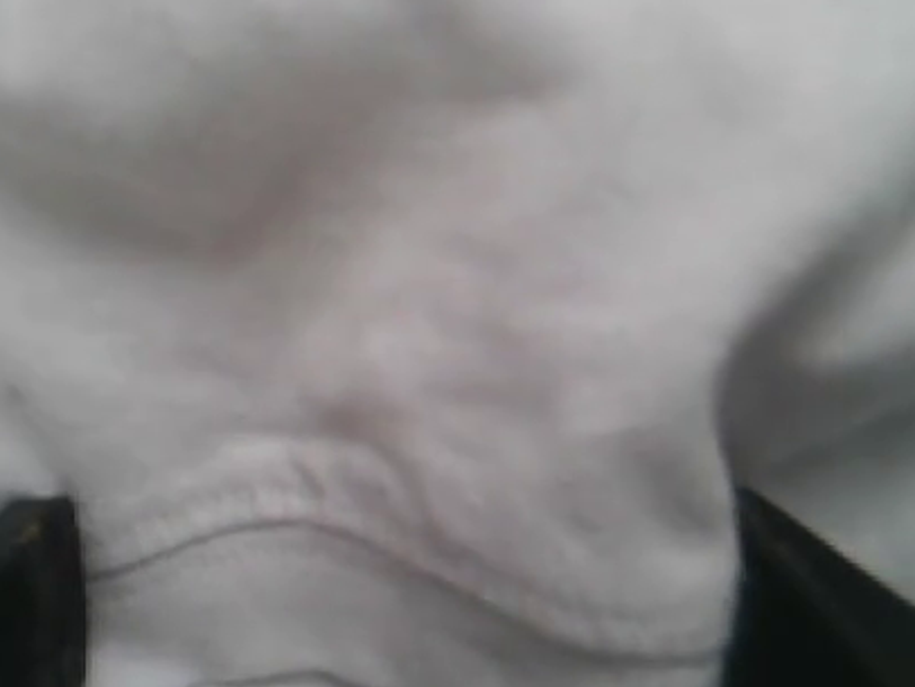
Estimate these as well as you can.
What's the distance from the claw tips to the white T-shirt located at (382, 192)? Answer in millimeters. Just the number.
42
